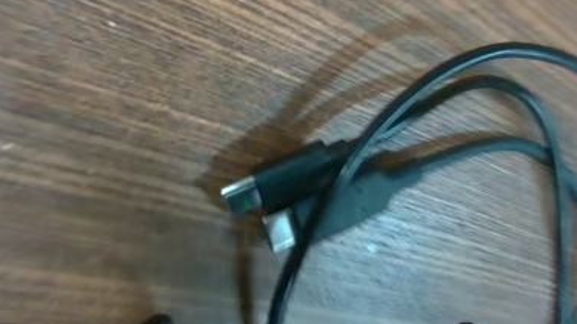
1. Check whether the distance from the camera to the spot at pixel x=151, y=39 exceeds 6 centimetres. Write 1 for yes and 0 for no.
1
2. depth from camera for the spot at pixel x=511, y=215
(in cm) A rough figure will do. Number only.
15
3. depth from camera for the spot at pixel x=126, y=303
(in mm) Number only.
98
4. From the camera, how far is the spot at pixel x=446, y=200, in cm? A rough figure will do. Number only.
13
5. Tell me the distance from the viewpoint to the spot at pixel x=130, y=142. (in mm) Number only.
95
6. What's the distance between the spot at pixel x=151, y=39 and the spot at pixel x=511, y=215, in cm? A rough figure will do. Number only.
12
